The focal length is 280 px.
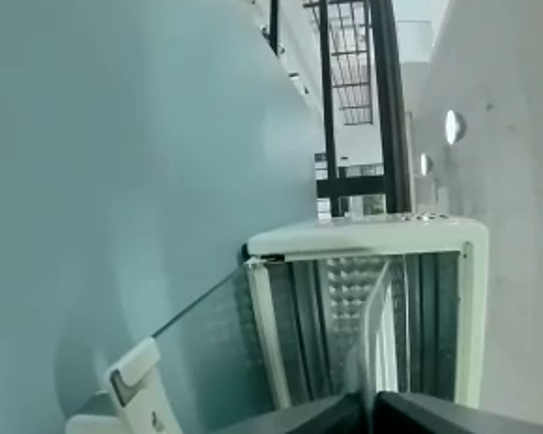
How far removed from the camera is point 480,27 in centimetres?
284.9

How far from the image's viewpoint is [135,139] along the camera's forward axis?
0.200 metres

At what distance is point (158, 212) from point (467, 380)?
0.340 meters

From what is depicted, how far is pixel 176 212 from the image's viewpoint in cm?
23.6

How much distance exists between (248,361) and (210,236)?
14.6 cm

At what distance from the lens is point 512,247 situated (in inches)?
121.48

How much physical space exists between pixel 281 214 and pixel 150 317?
32.2 cm

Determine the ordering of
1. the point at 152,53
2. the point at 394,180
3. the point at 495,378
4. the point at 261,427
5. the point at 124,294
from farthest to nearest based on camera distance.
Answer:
1. the point at 495,378
2. the point at 394,180
3. the point at 152,53
4. the point at 124,294
5. the point at 261,427

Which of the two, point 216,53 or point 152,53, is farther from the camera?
point 216,53

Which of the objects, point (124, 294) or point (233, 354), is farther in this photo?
point (233, 354)

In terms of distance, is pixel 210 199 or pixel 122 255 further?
pixel 210 199

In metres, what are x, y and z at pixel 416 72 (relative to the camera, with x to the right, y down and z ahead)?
(2.431, -2.739, 4.447)

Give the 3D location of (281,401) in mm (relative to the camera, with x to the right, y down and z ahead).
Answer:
(1, 222, 308)

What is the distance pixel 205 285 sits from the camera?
0.260m

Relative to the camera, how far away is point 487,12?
2.598m

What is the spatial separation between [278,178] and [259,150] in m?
0.085

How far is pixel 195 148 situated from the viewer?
26.6cm

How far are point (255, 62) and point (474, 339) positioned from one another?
46.2 centimetres

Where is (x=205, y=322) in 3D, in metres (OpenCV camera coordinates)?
(-0.062, 0.092, 0.249)

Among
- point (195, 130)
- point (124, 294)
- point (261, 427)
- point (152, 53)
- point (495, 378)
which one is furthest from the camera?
point (495, 378)

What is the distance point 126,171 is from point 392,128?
76.8 centimetres

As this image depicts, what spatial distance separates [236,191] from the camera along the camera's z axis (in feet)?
1.113

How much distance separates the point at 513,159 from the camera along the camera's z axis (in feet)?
9.889
